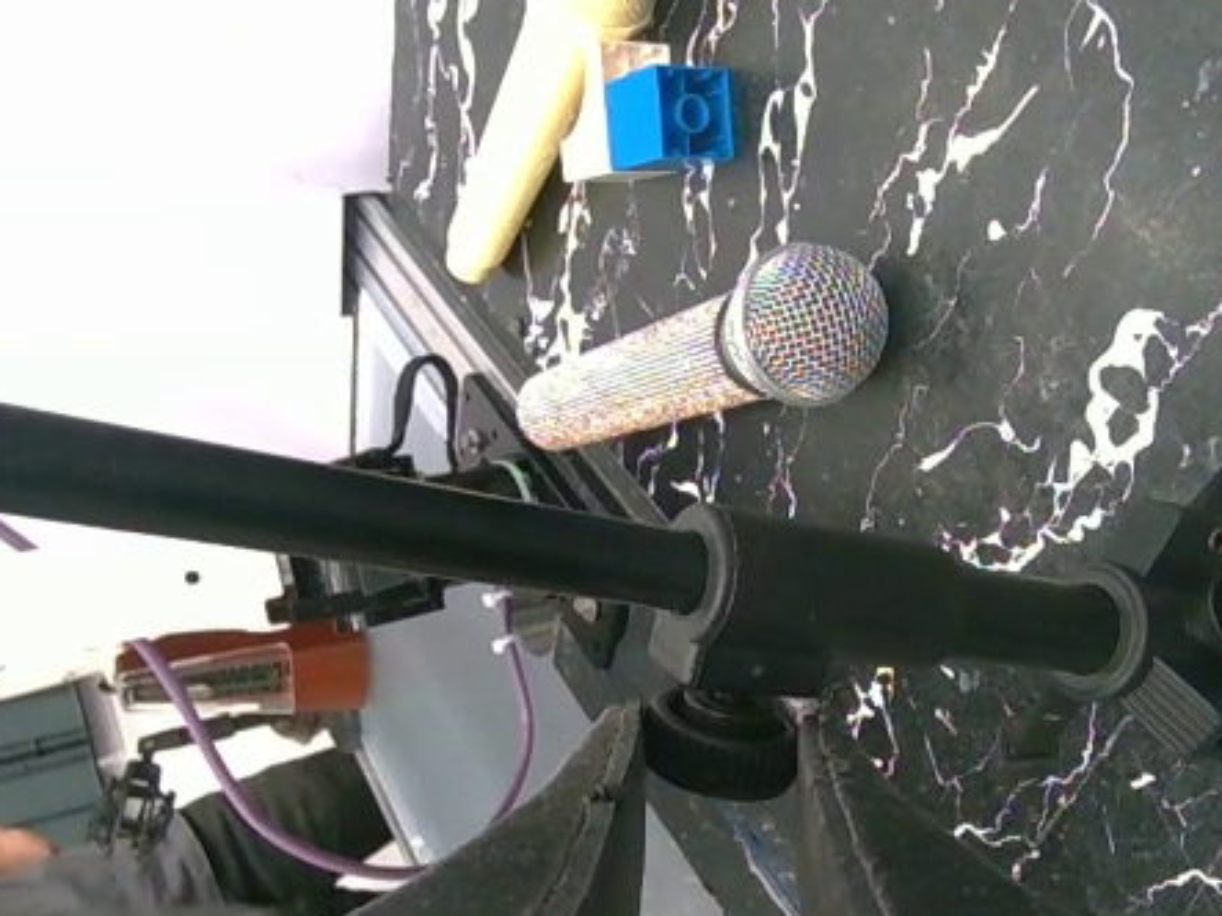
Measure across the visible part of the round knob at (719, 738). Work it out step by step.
Real span ≈ 1.4 cm
Opposite edges: (712, 799), (725, 695)
Span in the image = √((725 - 712)² + (799 - 695)²) = 105 px
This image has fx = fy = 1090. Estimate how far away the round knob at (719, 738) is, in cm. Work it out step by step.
Distance from the camera = focal length × real span / span in the image = 1090 × 1.4 / 105 = 14.5 cm
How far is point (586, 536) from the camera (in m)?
0.139
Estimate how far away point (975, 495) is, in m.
0.340
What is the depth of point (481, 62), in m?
0.559
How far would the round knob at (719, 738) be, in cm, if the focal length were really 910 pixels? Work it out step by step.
Distance from the camera = focal length × real span / span in the image = 910 × 1.4 / 105 = 12.1 cm
